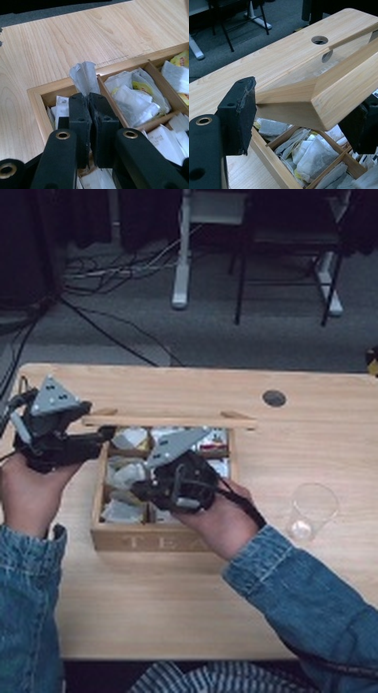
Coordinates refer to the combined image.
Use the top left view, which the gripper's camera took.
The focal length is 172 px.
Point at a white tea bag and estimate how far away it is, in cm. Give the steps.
Pixel: (83, 76)
Edges: (81, 63), (87, 95)
Span in the image = sqrt((87 - 81)^2 + (95 - 63)^2) = 33 px
Physical span: about 2.1 cm
Distance from the camera = focal length * physical span / span in the image = 172 * 2.1 / 33 = 10.9 cm
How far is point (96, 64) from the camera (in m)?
0.30
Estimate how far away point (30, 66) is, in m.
0.29
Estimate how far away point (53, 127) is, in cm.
17.1
